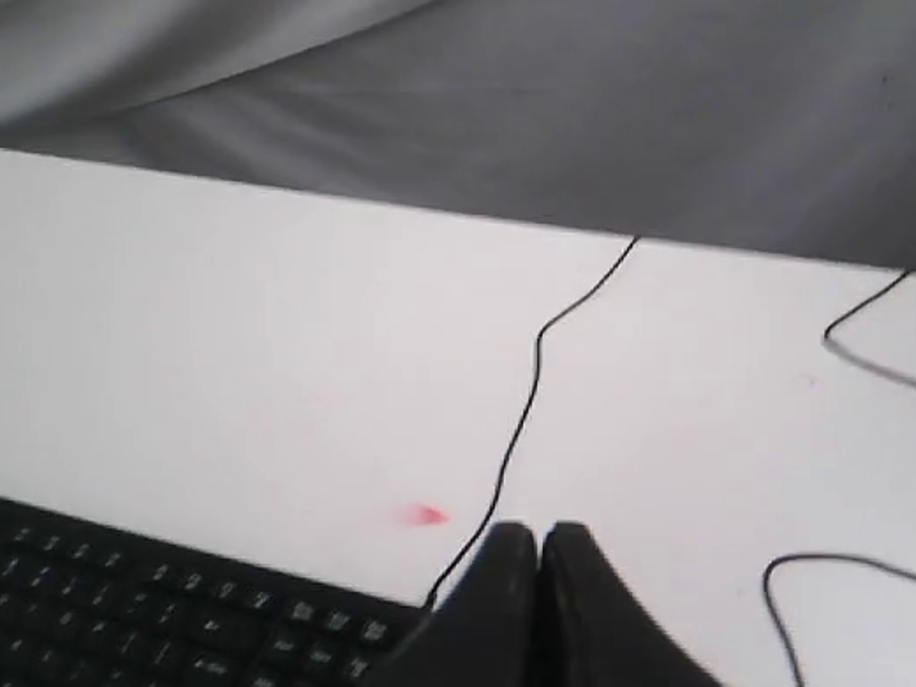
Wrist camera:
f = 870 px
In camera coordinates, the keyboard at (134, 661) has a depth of 41.0 cm.
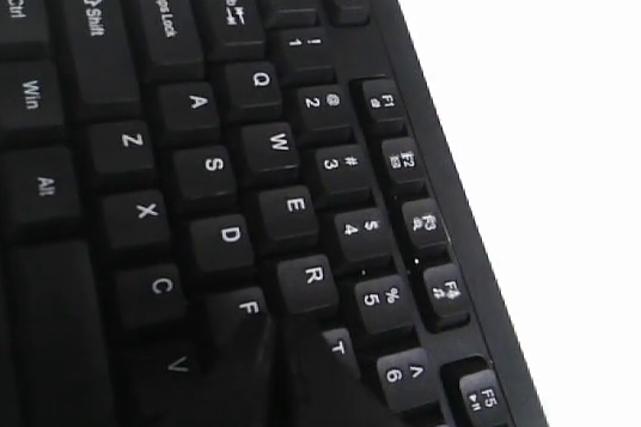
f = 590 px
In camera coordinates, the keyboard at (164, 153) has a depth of 15.1 cm.
